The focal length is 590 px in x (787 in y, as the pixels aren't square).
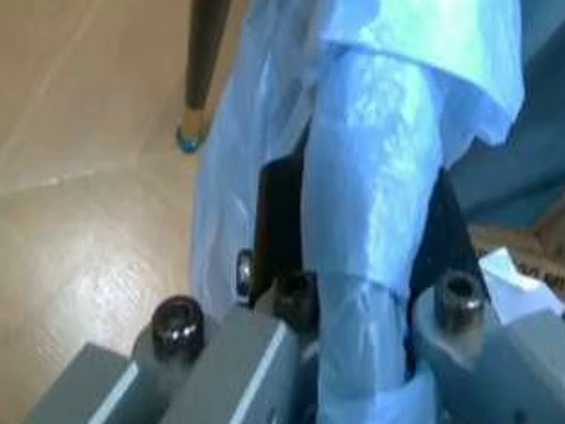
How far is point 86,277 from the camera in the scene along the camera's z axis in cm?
77.5

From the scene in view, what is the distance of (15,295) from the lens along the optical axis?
760mm

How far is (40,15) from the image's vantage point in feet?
2.651

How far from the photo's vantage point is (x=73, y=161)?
791mm

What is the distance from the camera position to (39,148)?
78.6 centimetres

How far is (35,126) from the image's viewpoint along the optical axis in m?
0.789

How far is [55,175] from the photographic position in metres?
0.785

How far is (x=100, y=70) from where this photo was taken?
0.811 metres

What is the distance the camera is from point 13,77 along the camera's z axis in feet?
2.600
